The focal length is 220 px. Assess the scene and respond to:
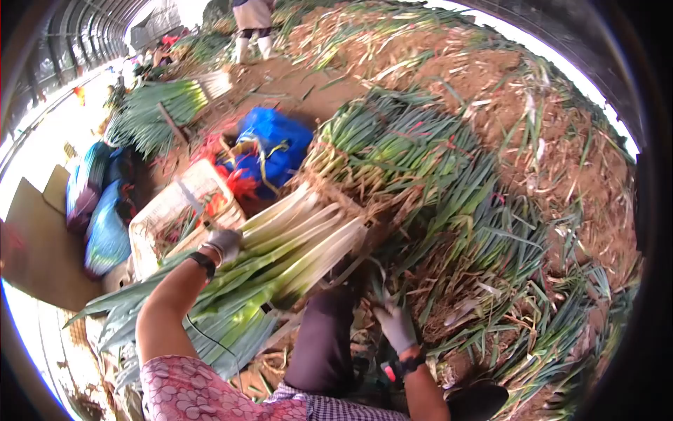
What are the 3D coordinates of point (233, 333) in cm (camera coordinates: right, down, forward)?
(-19.1, 28.3, 37.2)

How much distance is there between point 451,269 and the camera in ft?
2.323

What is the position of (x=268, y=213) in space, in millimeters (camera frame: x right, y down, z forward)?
(-156, 32, 611)

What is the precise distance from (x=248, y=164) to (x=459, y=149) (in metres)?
1.068

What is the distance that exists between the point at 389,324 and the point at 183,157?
161.8 centimetres

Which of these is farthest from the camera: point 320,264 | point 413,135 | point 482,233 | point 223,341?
point 413,135

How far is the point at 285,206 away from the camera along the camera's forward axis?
622 millimetres

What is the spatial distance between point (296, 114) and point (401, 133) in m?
0.715

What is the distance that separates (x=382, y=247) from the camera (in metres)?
0.819

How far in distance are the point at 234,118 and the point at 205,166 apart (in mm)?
787

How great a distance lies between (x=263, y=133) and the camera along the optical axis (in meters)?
0.979

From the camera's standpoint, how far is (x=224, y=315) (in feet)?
1.247

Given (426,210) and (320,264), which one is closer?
(320,264)

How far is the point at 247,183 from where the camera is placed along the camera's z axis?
0.955m

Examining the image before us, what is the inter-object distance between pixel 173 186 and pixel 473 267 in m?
1.330

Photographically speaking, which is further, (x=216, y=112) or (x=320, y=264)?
(x=216, y=112)

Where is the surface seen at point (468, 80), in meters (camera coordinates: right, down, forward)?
(0.963, -0.803, 1.003)

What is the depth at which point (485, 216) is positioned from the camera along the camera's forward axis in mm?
765

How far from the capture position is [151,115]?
43.70 inches

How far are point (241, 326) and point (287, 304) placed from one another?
0.187 meters

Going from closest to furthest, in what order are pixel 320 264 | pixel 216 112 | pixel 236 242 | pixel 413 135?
pixel 236 242 < pixel 320 264 < pixel 413 135 < pixel 216 112

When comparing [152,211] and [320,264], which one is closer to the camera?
[320,264]

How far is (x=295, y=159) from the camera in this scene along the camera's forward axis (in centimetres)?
105.4
